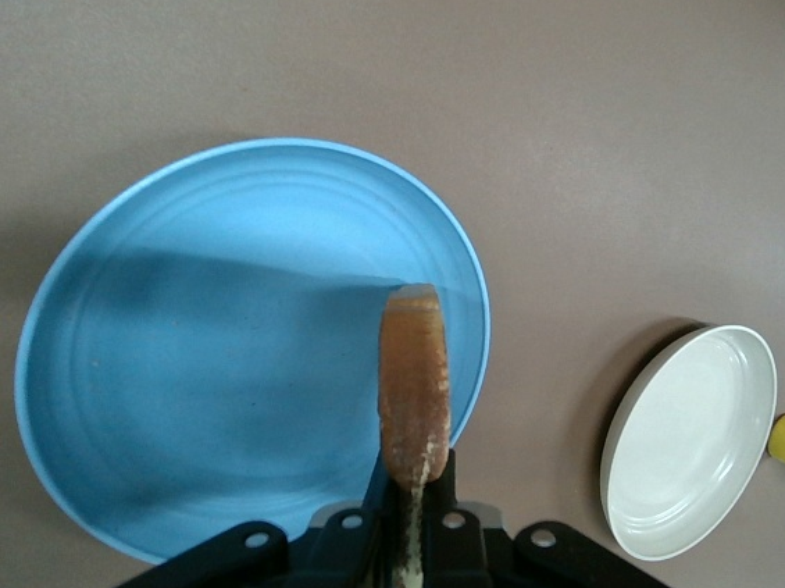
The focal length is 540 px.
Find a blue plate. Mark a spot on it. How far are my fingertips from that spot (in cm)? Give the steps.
Where the fingertips would meet: pixel (415, 479), depth ~ 16.4 cm
Blue plate: pixel (196, 366), depth ~ 23.4 cm
Forward = object depth - fingertip depth = 23.4 - 16.4 = 7.0 cm
Right of the fingertips ~ -10.0 cm
Down from the fingertips ~ -2.3 cm
Straight-line distance = sqrt(forward**2 + right**2 + down**2) = sqrt(7.0**2 + (-10.0)**2 + (-2.3)**2) = 12.4 cm
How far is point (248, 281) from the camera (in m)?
0.238
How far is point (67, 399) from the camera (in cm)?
20.5
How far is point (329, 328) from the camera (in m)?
0.262
